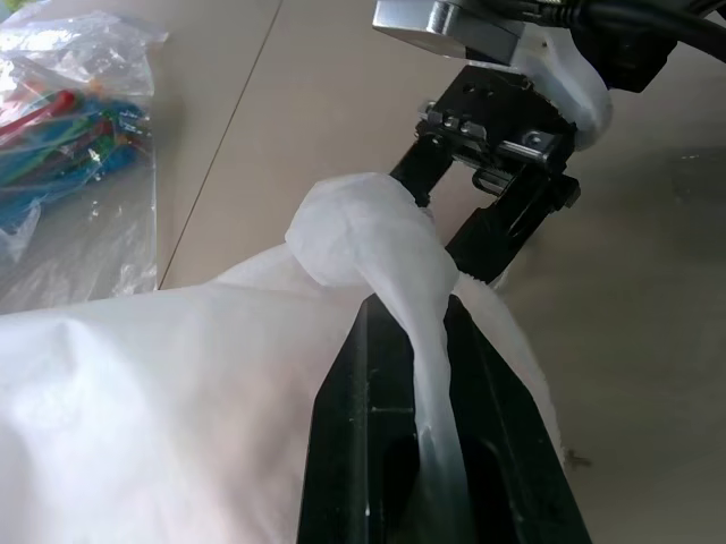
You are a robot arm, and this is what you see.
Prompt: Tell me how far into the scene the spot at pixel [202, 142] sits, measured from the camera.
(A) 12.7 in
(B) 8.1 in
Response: (A)

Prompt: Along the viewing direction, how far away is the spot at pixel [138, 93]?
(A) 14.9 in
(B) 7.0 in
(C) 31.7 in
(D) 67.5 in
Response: (A)

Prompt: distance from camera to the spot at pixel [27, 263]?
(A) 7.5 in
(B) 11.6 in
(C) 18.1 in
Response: (B)

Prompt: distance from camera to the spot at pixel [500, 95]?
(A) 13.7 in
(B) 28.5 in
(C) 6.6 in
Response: (C)

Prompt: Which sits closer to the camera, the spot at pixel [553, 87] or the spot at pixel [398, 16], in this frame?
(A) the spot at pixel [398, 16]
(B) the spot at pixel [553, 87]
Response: (A)

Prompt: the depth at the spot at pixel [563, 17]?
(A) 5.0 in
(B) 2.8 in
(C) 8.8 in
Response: (A)

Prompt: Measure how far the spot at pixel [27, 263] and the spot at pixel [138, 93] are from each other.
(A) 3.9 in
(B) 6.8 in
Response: (B)

